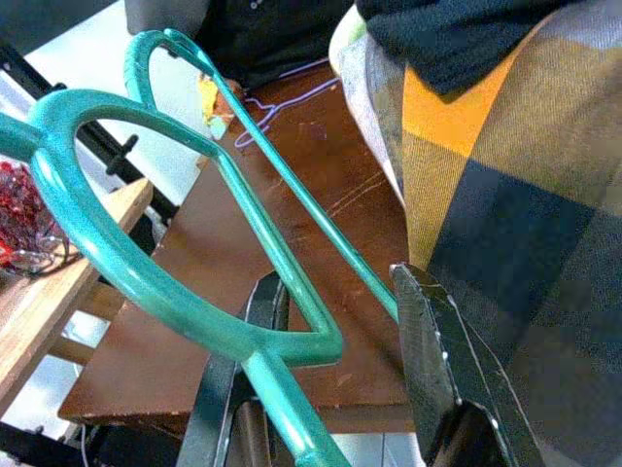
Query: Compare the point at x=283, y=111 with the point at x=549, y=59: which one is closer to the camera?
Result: the point at x=549, y=59
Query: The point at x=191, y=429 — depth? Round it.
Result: 6 centimetres
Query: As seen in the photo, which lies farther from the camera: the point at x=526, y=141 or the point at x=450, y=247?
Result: the point at x=450, y=247
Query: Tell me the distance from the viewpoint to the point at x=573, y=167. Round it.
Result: 10 centimetres
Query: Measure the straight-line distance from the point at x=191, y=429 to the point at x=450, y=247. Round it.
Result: 10 centimetres
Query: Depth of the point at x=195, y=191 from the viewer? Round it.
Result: 45 centimetres
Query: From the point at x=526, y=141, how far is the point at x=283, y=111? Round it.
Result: 42 centimetres
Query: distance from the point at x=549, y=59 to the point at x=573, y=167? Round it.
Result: 3 centimetres
